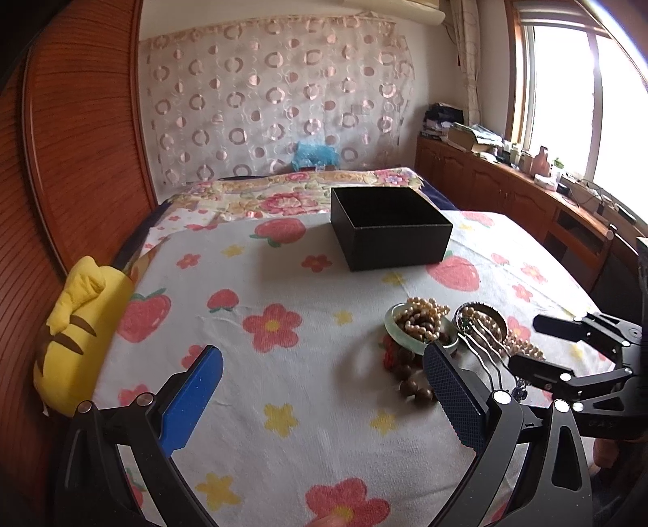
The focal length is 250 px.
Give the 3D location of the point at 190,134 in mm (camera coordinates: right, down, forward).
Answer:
(-1103, -1175, 1614)

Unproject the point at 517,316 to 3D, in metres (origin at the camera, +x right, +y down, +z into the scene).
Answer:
(0.230, 0.048, 0.226)

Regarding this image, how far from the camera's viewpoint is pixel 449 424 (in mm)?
147

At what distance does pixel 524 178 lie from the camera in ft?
3.41

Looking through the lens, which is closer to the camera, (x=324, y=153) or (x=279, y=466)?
(x=279, y=466)

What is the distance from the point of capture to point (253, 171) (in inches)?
77.14

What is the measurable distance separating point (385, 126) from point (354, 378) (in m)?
2.25

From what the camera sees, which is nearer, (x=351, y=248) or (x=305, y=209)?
(x=351, y=248)

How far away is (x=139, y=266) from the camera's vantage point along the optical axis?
0.48m

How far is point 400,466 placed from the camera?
0.13 metres

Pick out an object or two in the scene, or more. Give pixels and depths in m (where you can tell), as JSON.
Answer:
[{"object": "patterned curtain", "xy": [276, 101], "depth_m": 1.627}, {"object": "wooden cabinet", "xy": [527, 199], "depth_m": 1.027}, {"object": "yellow plush toy", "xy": [81, 337]}, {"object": "wooden headboard", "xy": [81, 142]}]

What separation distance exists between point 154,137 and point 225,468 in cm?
235.8

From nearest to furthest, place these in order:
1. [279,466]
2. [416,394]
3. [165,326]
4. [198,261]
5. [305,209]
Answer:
[279,466] < [416,394] < [165,326] < [198,261] < [305,209]

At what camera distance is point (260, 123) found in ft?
5.61

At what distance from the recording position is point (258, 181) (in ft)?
4.39

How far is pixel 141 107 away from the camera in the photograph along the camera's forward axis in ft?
4.27

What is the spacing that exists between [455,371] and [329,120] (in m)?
2.20

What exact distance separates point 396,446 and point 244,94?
86.27 inches
